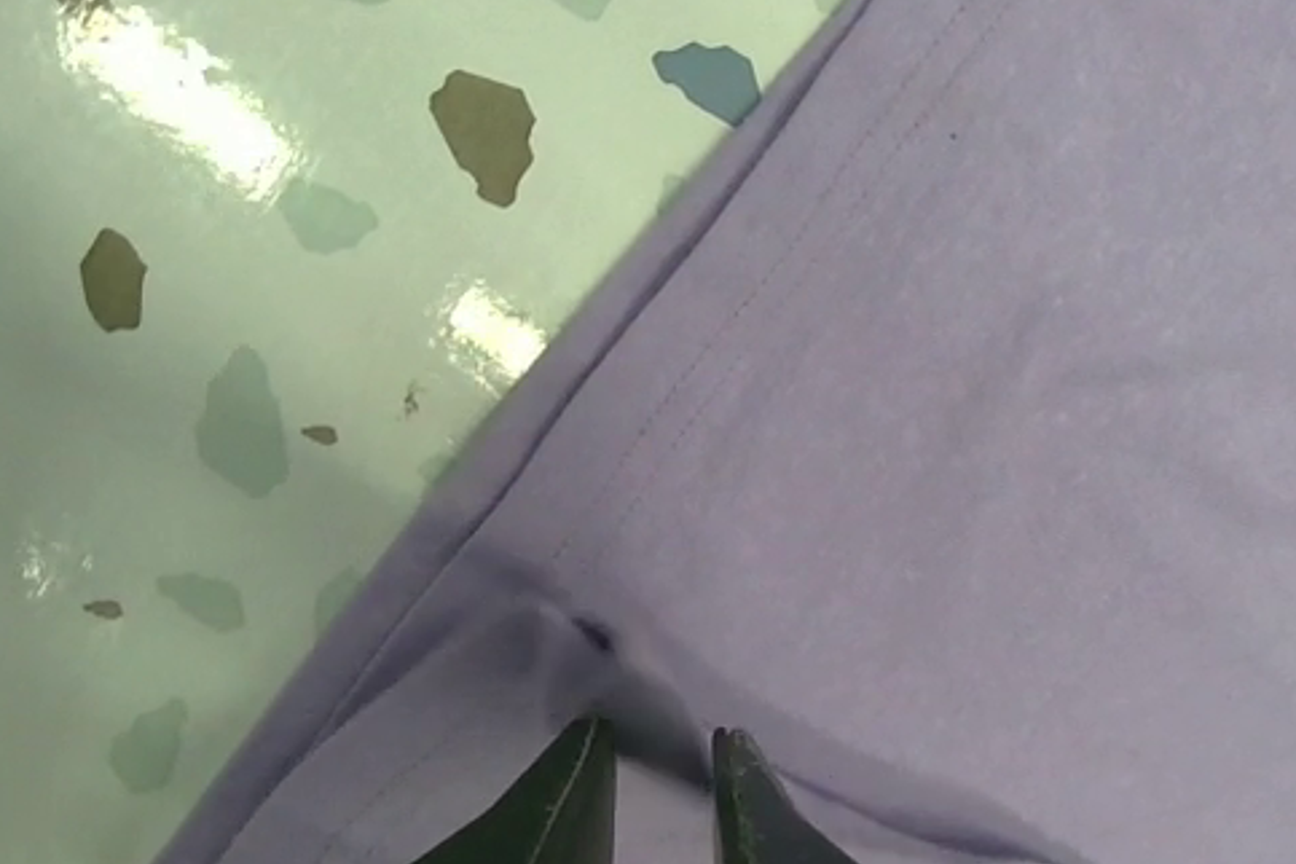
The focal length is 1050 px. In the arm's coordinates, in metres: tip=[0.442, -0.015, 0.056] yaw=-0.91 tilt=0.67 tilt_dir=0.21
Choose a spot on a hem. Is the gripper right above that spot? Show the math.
Hem: at (621, 645)
Where the gripper would land: (586, 650)
Offset right in the picture ≈ 0.007 m
Offset up in the picture ≈ 0.001 m
Picture right, in the arm's axes = (cos(yaw), sin(yaw)) = (cos(-0.91), sin(-0.91)) = (0.614, -0.790)
Picture up, in the arm's axes = (-sin(yaw), cos(yaw)) = (0.790, 0.614)
Move = offset right · picture right + offset up · picture up = 0.007 · (0.614, -0.790) + 0.001 · (0.790, 0.614) = (0.005, -0.005) m
Target = tip + move = (0.442, -0.015) + (0.005, -0.005) = (0.447, -0.020) m
Length of the move = √(0.005² + (-0.005)²) = 0.007 m
Lined up (within 0.02 m)? 0.007 < 0.02, so yes
